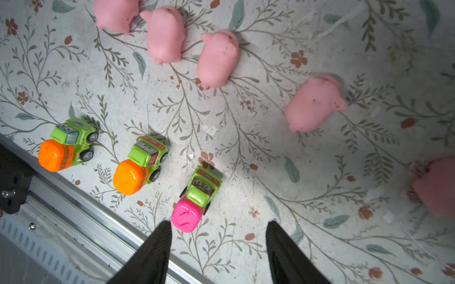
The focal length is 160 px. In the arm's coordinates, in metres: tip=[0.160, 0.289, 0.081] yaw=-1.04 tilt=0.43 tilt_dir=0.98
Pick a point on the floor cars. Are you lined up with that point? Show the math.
Floor cars: at (140, 164)
Spot straight below the gripper: (231, 184)
Gap right in the image ~ -0.080 m
Gap up in the image ~ 0.022 m
Image right, in the arm's axes = (cos(yaw), sin(yaw)) = (cos(-1.04), sin(-1.04)) = (0.506, -0.862)
Image up, in the arm's axes = (-sin(yaw), cos(yaw)) = (0.862, 0.506)
Move = gap right * image right + gap up * image up = -0.080 * (0.506, -0.862) + 0.022 * (0.862, 0.506) = (-0.022, 0.080) m
New position = tip + move = (0.160, 0.289) + (-0.022, 0.080) = (0.138, 0.369) m
Distance to move = sqrt((-0.022)**2 + 0.080**2) = 0.083 m
Lined up (within 0.02 m)? 0.083 >= 0.02, so no
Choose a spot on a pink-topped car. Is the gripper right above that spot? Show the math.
Pink-topped car: at (197, 199)
Spot straight below the gripper: (231, 184)
Gap right in the image ~ -0.027 m
Gap up in the image ~ -0.004 m
Image right, in the arm's axes = (cos(yaw), sin(yaw)) = (cos(-1.04), sin(-1.04)) = (0.506, -0.862)
Image up, in the arm's axes = (-sin(yaw), cos(yaw)) = (0.862, 0.506)
Move = gap right * image right + gap up * image up = -0.027 * (0.506, -0.862) + (-0.004) * (0.862, 0.506) = (-0.017, 0.021) m
New position = tip + move = (0.160, 0.289) + (-0.017, 0.021) = (0.143, 0.310) m
Distance to move = sqrt((-0.017)**2 + 0.021**2) = 0.027 m
Lined up (within 0.02 m)? 0.027 >= 0.02, so no
